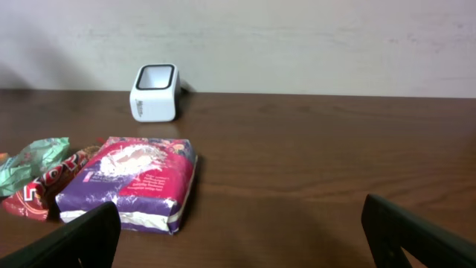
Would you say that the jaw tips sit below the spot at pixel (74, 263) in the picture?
No.
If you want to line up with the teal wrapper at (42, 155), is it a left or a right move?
Left, as far as I can tell.
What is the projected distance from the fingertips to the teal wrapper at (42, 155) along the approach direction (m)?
The teal wrapper at (42, 155): 0.230 meters.
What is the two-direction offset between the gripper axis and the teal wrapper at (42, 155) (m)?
The gripper should go 0.285 meters to the left and 0.104 meters down.
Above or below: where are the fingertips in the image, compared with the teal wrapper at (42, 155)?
The fingertips appear below the teal wrapper at (42, 155) in the image.
